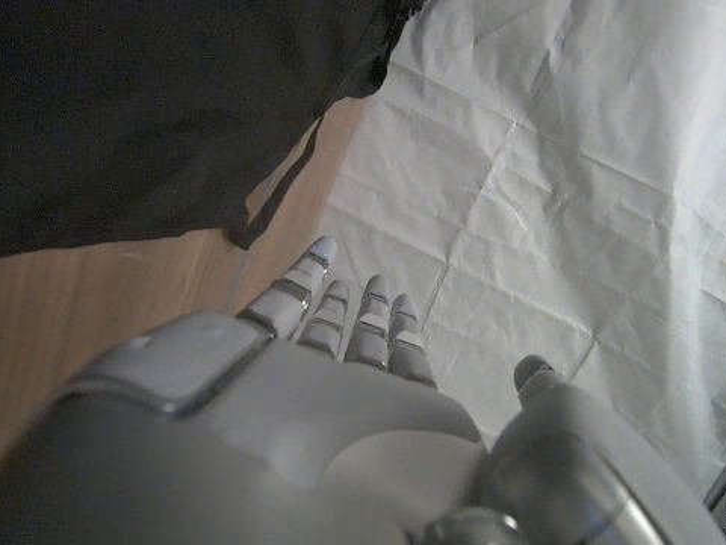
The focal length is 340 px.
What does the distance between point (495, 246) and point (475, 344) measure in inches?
7.02

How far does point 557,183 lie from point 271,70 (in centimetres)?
47.7

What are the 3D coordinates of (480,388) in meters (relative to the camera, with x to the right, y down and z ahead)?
(0.235, 0.213, 0.643)

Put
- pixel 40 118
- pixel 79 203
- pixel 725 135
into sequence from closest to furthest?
1. pixel 40 118
2. pixel 79 203
3. pixel 725 135

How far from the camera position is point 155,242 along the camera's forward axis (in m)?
0.247

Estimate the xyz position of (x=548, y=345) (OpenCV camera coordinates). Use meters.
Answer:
(0.355, 0.129, 0.608)

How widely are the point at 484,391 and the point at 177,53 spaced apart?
2.138ft

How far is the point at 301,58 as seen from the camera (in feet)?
1.051

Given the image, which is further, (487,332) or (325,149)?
(487,332)

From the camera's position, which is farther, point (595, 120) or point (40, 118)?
point (595, 120)

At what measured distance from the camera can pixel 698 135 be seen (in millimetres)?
463

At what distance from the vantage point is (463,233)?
59.6 centimetres

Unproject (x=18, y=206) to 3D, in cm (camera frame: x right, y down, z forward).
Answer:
(-14.3, -2.5, 15.4)

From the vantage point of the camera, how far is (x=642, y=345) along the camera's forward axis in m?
0.549

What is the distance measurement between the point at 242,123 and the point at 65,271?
0.492ft

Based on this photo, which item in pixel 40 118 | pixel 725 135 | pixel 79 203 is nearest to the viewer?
pixel 40 118

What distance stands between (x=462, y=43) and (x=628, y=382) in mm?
627

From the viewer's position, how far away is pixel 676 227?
48.5cm

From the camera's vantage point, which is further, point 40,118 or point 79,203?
point 79,203

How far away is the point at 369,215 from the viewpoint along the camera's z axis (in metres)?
0.620

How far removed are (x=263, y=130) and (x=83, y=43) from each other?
16.2 centimetres

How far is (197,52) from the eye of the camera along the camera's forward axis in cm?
20.8

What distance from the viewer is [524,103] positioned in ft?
1.754
